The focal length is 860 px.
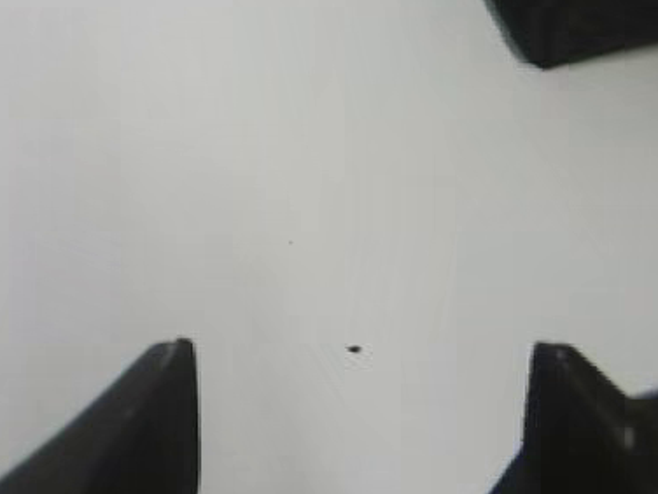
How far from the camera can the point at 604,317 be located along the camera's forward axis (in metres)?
0.363

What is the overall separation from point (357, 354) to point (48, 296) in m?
0.129

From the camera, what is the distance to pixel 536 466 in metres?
0.115

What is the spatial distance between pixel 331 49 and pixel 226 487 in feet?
0.685

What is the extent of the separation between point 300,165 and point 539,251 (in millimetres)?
113

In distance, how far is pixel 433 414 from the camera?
346 mm

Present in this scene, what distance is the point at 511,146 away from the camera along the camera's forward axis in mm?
399

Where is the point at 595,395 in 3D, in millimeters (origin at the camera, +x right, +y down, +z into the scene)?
(31, 17, 102)

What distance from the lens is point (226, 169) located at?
38.8 cm

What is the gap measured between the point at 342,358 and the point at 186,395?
0.243m

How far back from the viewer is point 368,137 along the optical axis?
15.65 inches

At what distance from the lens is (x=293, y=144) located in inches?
15.53

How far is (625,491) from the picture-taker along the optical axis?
8.5cm

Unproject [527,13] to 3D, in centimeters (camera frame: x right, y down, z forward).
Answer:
(9.5, -11.2, 40.4)

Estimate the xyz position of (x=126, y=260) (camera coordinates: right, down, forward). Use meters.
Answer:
(-0.085, 0.005, 0.367)

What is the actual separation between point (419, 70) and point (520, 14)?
2.22 inches

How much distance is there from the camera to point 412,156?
0.394m

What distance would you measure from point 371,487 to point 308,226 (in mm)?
111
